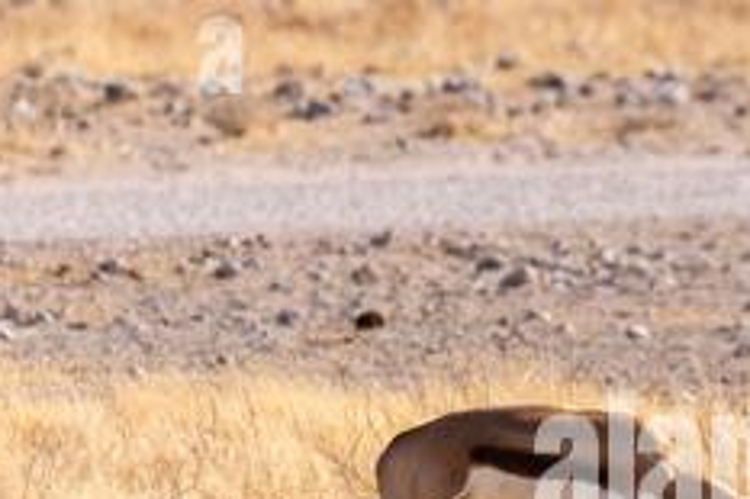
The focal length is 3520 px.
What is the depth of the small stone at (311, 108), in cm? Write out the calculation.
Edges: (290, 115), (332, 104)
Physical span ≈ 30.0 cm
Apparent span = sqrt((332 - 290)^2 + (115 - 104)^2) = 43 px
Distance = focal length * physical span / apparent span = 3520 * 30.0 / 43 = 2455.8 cm
